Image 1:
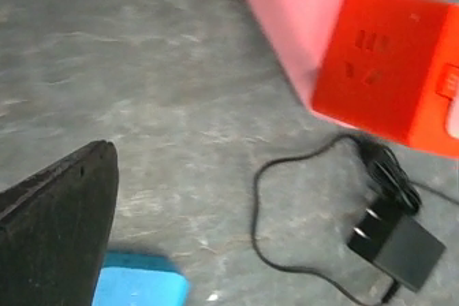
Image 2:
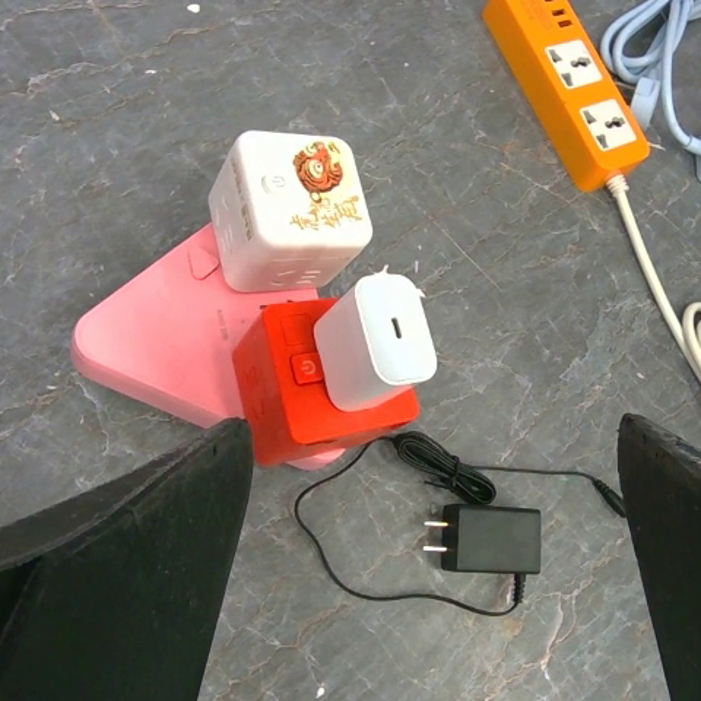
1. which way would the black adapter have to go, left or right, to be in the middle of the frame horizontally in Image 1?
left
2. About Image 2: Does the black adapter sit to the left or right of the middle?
right
